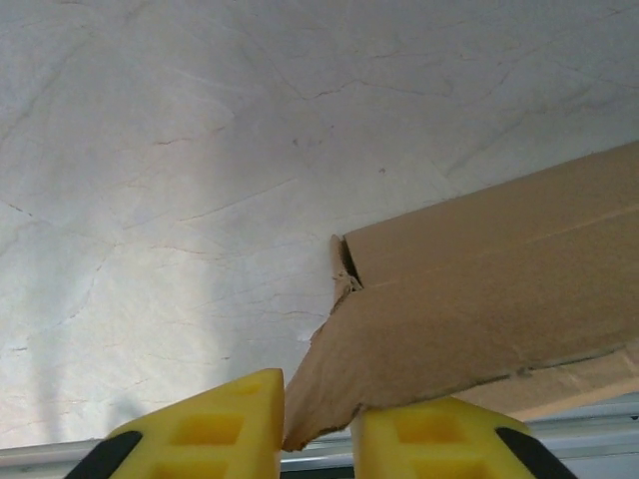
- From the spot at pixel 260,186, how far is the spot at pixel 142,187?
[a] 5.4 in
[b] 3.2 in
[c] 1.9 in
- b
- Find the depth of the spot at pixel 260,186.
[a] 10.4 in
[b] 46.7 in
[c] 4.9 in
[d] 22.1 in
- a
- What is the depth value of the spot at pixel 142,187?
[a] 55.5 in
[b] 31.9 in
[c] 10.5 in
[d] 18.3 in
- c
